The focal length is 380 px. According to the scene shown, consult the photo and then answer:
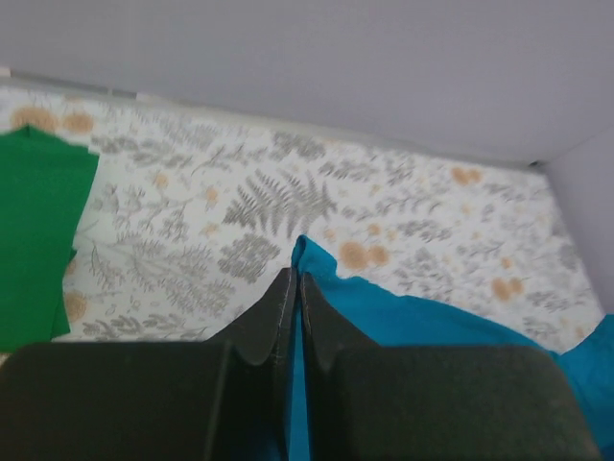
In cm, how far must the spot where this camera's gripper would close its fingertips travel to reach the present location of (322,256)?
1.5

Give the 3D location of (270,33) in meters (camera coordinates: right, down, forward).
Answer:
(-0.033, -0.223, 0.415)

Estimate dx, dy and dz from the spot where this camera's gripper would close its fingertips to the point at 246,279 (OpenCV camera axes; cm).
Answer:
(-5.7, 3.1, 26.4)

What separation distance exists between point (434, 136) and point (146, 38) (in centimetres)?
46.6

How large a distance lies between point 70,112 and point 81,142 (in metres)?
0.039

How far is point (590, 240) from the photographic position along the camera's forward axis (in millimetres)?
716

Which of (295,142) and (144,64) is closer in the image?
(144,64)

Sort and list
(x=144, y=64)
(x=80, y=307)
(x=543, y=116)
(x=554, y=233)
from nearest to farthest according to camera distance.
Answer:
(x=80, y=307) → (x=144, y=64) → (x=543, y=116) → (x=554, y=233)

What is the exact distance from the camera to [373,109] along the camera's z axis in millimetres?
554

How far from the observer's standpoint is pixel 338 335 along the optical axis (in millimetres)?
83

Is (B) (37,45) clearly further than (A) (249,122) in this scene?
No

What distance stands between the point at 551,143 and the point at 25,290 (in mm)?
855

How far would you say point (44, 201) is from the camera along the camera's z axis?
1.124ft

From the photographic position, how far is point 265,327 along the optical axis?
88 mm

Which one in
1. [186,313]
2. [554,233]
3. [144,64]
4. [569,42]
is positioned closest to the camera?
[186,313]

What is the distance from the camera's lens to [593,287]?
0.680 m

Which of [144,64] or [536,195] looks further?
[536,195]

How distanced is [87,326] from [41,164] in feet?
0.517

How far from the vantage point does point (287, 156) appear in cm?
50.7

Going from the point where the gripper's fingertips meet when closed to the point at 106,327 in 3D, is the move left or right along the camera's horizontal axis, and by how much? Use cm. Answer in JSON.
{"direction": "left", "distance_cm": 17.4}

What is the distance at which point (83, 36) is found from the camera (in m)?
0.389

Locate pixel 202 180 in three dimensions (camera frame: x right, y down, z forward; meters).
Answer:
(-0.113, -0.063, 0.440)

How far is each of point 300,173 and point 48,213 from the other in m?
0.291

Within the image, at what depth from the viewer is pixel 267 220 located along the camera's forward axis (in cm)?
45.4

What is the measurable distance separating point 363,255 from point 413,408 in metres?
0.469

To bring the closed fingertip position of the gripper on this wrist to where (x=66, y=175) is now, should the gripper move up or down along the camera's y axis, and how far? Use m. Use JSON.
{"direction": "up", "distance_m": 0.075}

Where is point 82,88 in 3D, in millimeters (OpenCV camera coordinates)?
(-254, -169, 434)
